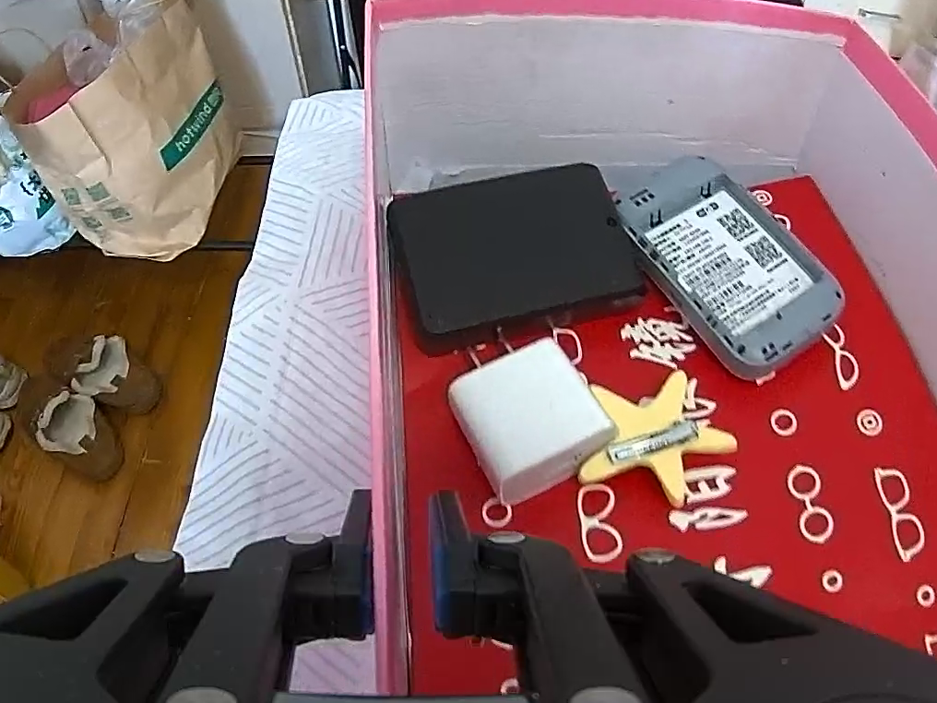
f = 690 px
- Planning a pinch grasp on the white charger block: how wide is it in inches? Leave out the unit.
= 1.6
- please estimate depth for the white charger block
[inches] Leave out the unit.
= 8.2
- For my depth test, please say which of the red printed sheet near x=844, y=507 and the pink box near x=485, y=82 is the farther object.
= pink box
